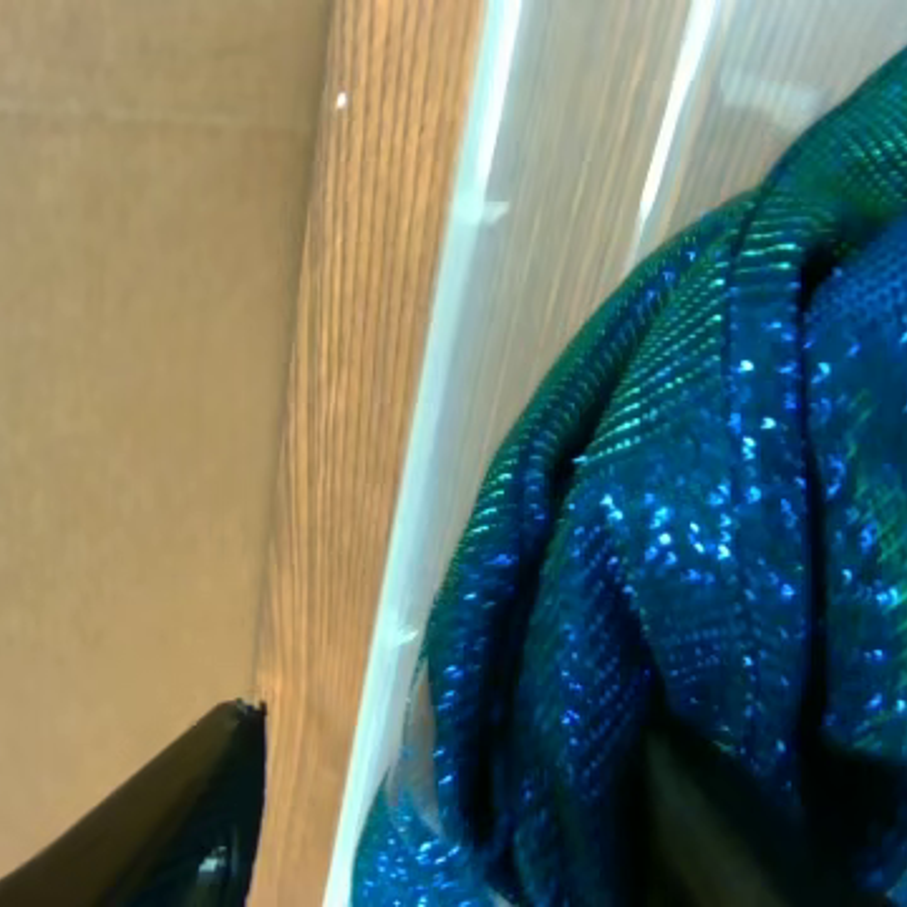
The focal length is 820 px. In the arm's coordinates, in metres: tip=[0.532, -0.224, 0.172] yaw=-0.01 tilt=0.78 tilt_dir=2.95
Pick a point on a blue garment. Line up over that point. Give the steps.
Blue garment: at (855, 530)
Spot straight below the gripper: (493, 708)
Gap right in the picture ≈ 0.034 m
Gap up in the picture ≈ 0.031 m
Picture right, in the arm's axes = (cos(yaw), sin(yaw)) = (cos(-0.01), sin(-0.01)) = (1.000, -0.010)
Picture up, in the arm's axes = (-sin(yaw), cos(yaw)) = (0.010, 1.000)
Move = gap right * picture right + gap up * picture up = 0.034 * (1.000, -0.010) + 0.031 * (0.010, 1.000) = (0.034, 0.031) m
Target = tip + move = (0.532, -0.224) + (0.034, 0.031) = (0.566, -0.193) m
Length of the move = sqrt(0.034^2 + 0.031^2) = 0.046 m
Lined up already (within 0.02 m)? 0.046 >= 0.02, so no
